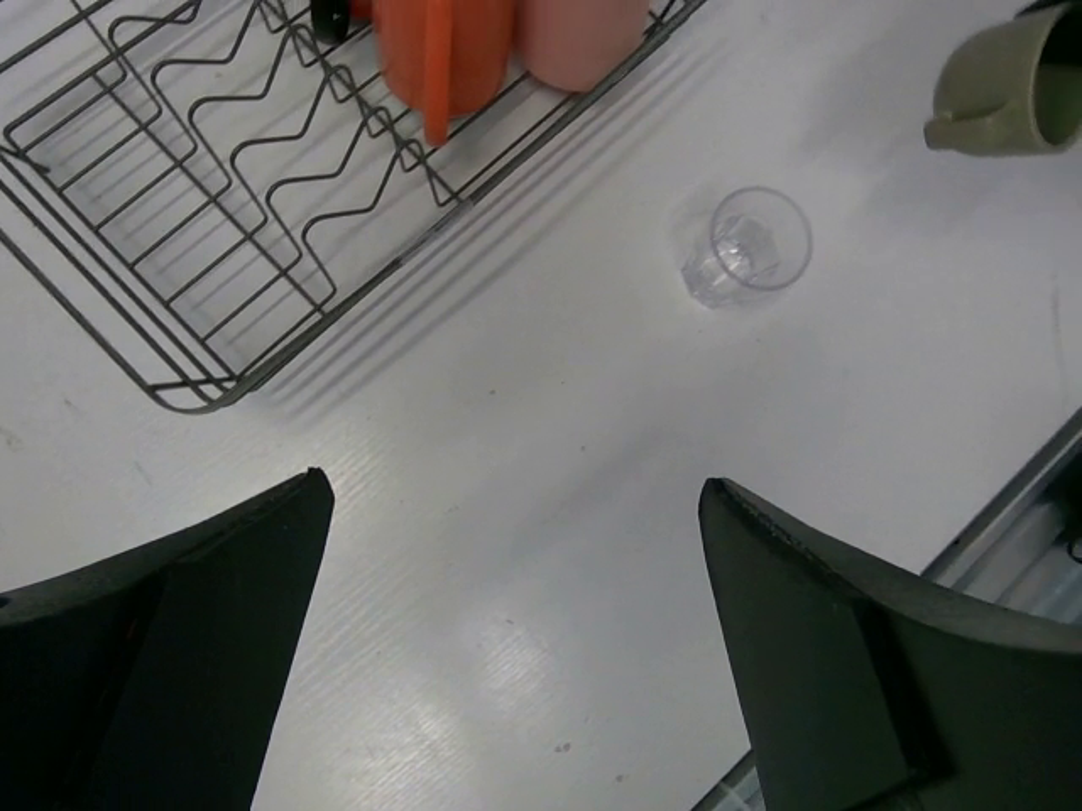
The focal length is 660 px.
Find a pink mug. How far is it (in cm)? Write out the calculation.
Position in the image: (572, 41)
Edge pixels: (518, 45), (638, 45)
Size in the image = 638 - 518 = 120 px
True size ~ 7.5 cm
Distance = focal length * true size / size in the image = 660 * 7.5 / 120 = 41.2 cm
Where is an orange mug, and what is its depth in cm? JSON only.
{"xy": [445, 49], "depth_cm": 33.8}
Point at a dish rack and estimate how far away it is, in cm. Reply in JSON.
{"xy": [220, 173], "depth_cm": 41.3}
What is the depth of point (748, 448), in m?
0.443
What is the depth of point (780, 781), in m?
0.102
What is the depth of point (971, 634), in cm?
6.3
